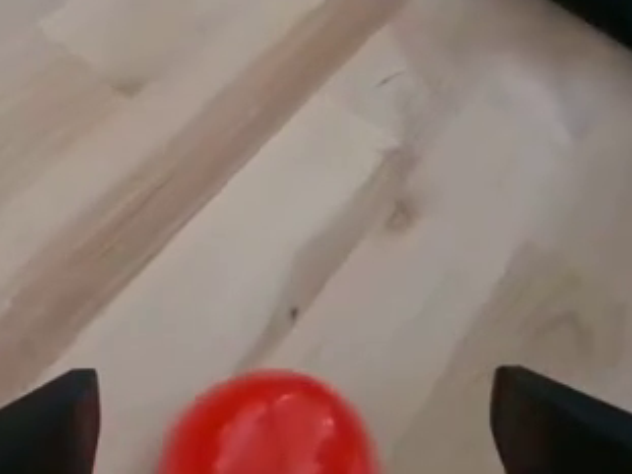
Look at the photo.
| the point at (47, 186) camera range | 194mm |
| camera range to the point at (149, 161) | 210mm |
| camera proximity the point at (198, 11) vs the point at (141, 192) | the point at (141, 192) |
